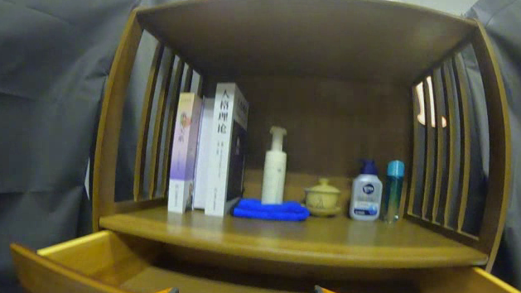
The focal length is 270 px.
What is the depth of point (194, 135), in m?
0.469
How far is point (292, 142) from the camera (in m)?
0.630
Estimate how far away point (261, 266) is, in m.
0.445
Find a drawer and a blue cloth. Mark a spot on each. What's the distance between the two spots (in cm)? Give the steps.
Drawer: pixel (94, 272), depth ≈ 30.0 cm
Blue cloth: pixel (249, 208), depth ≈ 47.5 cm
Gap in the image plane ≈ 22.2 cm
Depth gap = 47.5 - 30.0 = 17.5 cm
Straight-line distance = √(gap in the image plane² + depth gap²) = √(22.2² + 17.5²) = 28.3 cm
